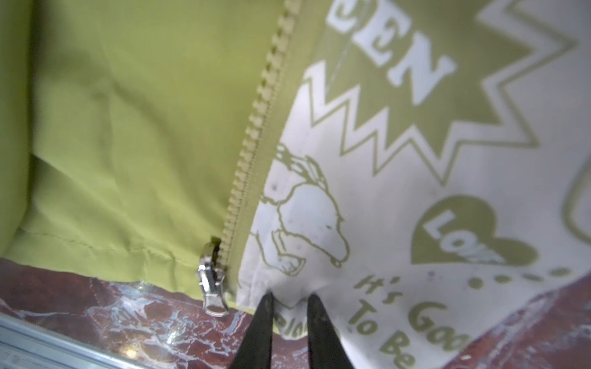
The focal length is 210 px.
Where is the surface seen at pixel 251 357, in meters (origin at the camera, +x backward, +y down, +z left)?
(-0.061, 0.047, 0.011)

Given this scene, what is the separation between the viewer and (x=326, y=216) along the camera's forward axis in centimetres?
7.6

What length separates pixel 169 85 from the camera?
0.068 meters

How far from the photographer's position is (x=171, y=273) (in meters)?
0.101

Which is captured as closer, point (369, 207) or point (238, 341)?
point (369, 207)

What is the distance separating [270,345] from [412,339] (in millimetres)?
65

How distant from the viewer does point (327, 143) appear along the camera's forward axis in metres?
0.066

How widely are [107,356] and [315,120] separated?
0.218 metres

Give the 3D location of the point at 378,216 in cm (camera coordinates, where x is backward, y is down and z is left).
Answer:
(-7.4, 1.0, -3.2)

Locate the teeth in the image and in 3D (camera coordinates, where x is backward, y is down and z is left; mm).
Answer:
(252, 137), at (-68, -15, 11)

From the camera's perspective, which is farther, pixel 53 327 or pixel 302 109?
pixel 53 327

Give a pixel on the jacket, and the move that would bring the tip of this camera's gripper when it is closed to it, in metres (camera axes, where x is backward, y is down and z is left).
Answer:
(399, 197), offset (0.024, -0.047, -0.039)

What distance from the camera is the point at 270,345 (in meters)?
0.076

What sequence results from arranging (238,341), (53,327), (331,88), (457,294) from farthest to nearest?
1. (53,327)
2. (238,341)
3. (457,294)
4. (331,88)

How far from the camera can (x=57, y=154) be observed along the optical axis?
0.079m

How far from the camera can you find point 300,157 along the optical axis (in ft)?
0.224

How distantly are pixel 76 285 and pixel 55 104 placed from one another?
0.337 ft

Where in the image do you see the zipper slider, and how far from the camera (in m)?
[212,289], 0.093 m

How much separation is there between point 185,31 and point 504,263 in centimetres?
12.7

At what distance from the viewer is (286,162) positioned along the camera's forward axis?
6.9cm
